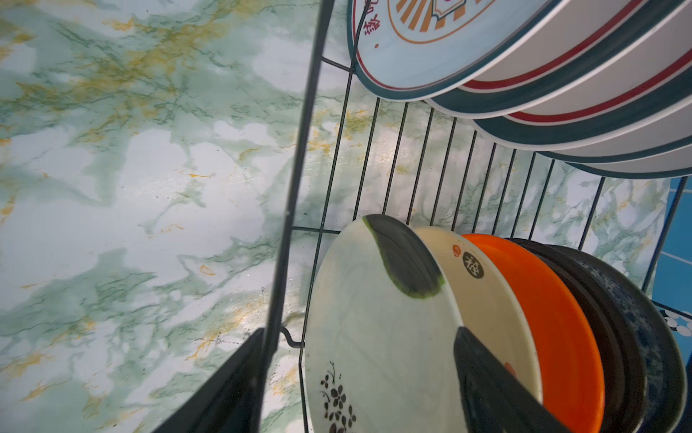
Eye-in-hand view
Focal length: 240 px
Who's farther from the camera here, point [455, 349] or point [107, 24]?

Point [107, 24].

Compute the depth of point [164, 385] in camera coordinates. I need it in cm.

Approx. 20.3 cm.

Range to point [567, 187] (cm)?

Approx. 31.5 cm.

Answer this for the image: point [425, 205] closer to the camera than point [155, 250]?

No.

